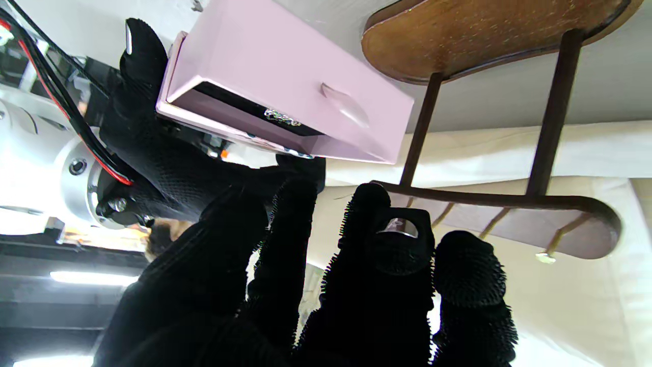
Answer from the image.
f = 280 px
Do you think the point at (548, 32) or the point at (554, 219) is closer to the camera?
The point at (554, 219).

Find the distance between the point at (364, 19) and the camera. In cm, please. No need to be exact.
About 31 centimeters.

Let me know the depth of the point at (485, 338). In cm, please. No need to be exact.
About 8 centimeters.

how far past the point at (581, 100) is the point at (458, 172), depth-wise
In cm, please. No need to be exact.
About 15 centimeters.

distance from camera to the point at (423, 47), in cm? No need to be exact.
About 31 centimeters.

How far apart, point to point, are the point at (485, 338) and the point at (548, 32), in cm? No need to be exact.
About 29 centimeters.

